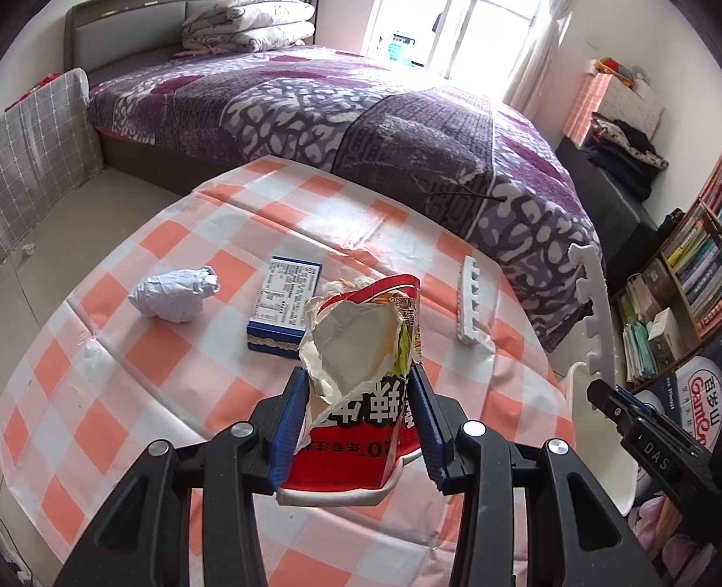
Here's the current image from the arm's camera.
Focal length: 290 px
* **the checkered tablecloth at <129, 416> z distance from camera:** 18 cm
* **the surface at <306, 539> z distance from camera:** 16 cm
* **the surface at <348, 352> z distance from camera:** 11 cm
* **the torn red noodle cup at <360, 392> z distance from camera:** 10 cm
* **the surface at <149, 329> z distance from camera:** 24 cm
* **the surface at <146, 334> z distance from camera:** 23 cm
